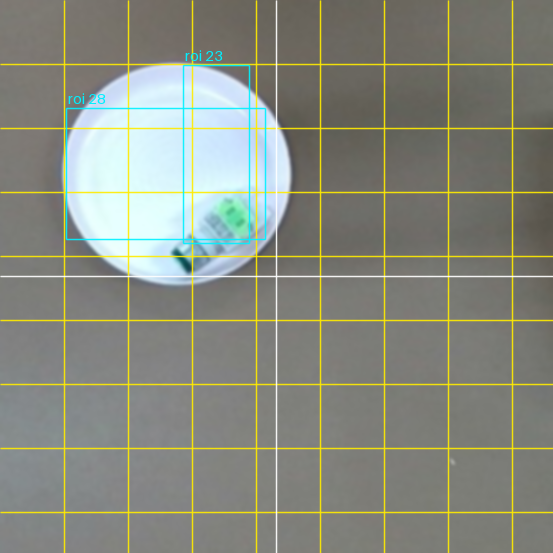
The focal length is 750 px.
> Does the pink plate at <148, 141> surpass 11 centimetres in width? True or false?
true
